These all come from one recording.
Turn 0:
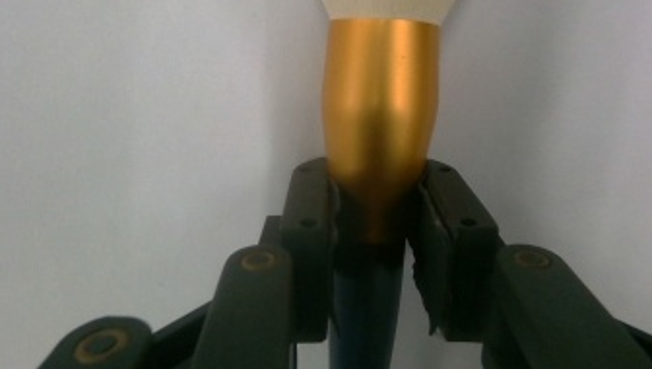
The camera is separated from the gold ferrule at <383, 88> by 7.4 cm.
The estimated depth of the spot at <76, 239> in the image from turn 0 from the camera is 10.9 cm.
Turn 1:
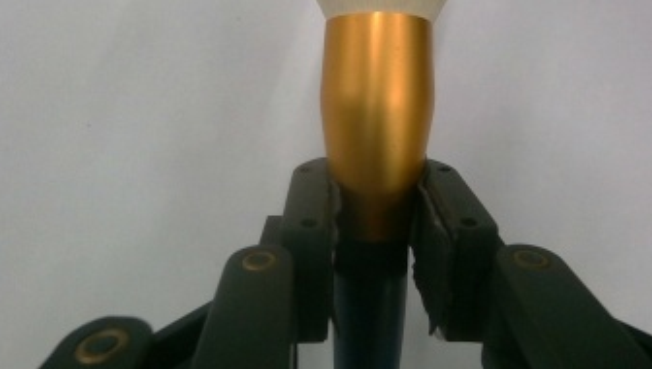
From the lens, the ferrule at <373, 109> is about 7.7 cm away.
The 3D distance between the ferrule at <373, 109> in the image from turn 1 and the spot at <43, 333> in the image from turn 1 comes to 12.0 cm.
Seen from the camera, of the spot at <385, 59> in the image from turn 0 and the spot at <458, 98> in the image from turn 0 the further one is the spot at <458, 98> in the image from turn 0.
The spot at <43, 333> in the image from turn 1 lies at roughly 12.7 cm from the camera.
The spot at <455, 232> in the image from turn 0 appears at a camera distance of 6.7 cm.
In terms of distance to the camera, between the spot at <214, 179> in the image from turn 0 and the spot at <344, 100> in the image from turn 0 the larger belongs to the spot at <214, 179> in the image from turn 0.
